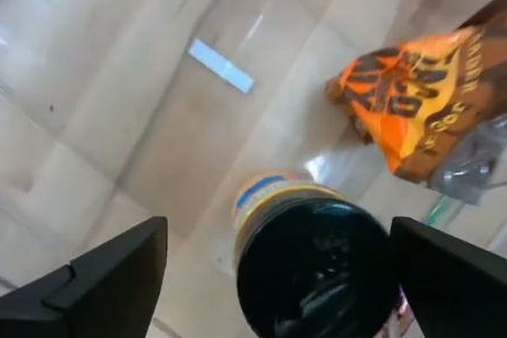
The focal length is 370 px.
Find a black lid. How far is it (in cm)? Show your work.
Location: (311, 265)
Endpoints: (237, 279), (395, 279)
Apparent span = 395 − 237 = 158 px
Real span ≈ 4.2 cm
Depth = focal length × real span ÷ apparent span = 370 × 4.2 ÷ 158 = 9.8 cm
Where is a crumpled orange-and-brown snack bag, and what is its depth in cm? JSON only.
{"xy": [443, 68], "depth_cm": 13.1}
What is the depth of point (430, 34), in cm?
21.8
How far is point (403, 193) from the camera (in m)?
0.22
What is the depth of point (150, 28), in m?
0.20
